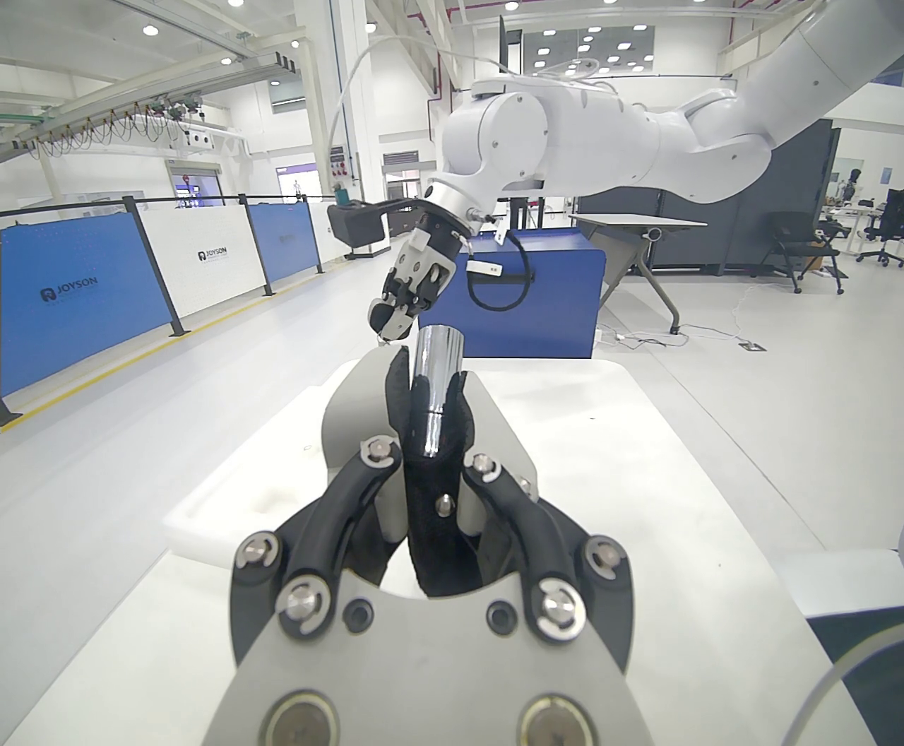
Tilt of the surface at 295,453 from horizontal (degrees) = 4 deg
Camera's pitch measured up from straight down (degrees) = 65 deg
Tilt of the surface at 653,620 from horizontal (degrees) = 0 deg
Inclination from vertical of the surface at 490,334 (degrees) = 2 deg
